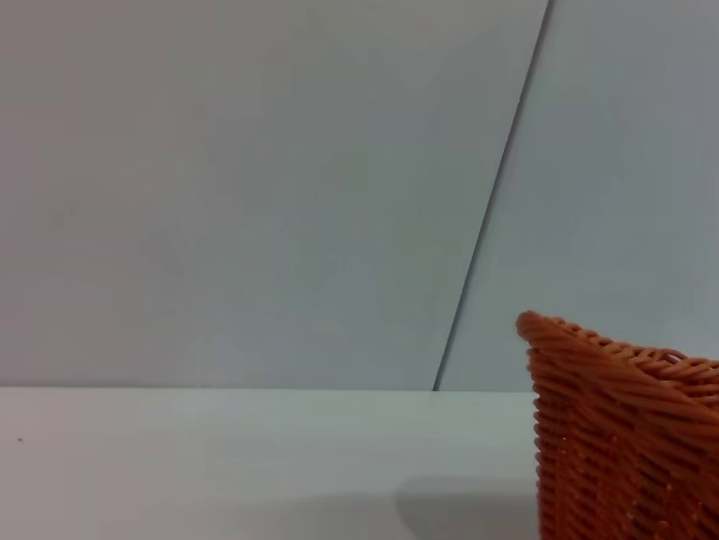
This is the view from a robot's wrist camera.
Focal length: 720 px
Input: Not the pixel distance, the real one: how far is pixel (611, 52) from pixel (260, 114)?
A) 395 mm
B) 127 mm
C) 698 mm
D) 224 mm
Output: D
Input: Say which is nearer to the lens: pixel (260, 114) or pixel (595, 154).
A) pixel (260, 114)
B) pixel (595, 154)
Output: A
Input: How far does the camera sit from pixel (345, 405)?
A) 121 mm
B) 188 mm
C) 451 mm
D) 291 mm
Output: C
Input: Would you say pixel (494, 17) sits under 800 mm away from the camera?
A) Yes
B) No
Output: A
